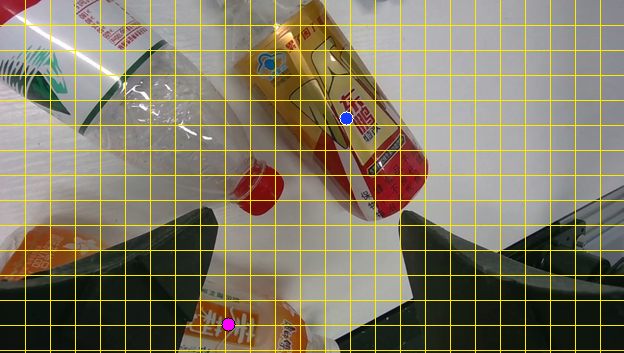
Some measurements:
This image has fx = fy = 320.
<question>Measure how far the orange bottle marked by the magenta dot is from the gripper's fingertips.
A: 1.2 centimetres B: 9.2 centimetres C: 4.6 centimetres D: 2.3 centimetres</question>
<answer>B</answer>
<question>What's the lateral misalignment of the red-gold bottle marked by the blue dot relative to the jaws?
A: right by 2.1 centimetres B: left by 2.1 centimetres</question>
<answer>A</answer>
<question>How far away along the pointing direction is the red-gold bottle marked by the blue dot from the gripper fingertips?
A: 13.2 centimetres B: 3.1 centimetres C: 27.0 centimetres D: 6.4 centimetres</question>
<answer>D</answer>
